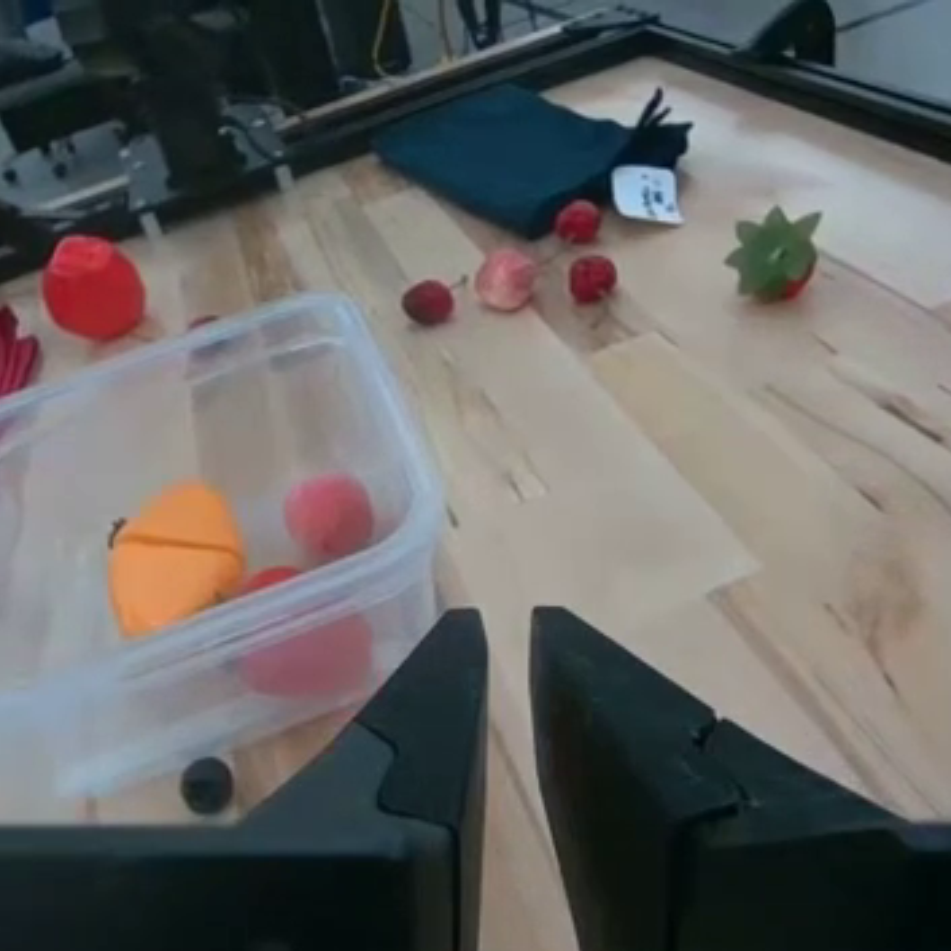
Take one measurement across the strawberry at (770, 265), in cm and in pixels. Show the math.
Real size ~ 3.9 cm
Endpoints: (766, 301), (778, 207)
Size in pixels = sqrt((778 - 766)**2 + (301 - 207)**2) = 95 px
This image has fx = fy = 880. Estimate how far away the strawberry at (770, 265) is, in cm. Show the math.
Distance = focal length * real size / size in pixels = 880 * 3.9 / 95 = 36.1 cm
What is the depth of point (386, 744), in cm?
6.9
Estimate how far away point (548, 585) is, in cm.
29.1
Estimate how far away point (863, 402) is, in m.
0.321
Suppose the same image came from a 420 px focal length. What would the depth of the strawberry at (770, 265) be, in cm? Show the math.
Distance = focal length * real size / size in pixels = 420 * 3.9 / 95 = 17.2 cm
